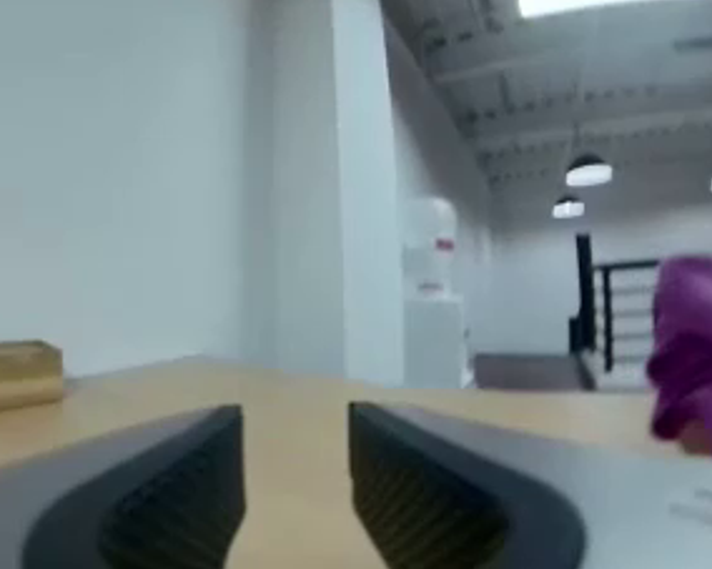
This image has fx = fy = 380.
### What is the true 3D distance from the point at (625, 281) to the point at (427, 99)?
The distance separating the point at (625, 281) and the point at (427, 99) is roughly 239 centimetres.

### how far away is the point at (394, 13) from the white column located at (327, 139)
The real-world distance between the white column located at (327, 139) and the point at (394, 13) is approximately 163 centimetres.

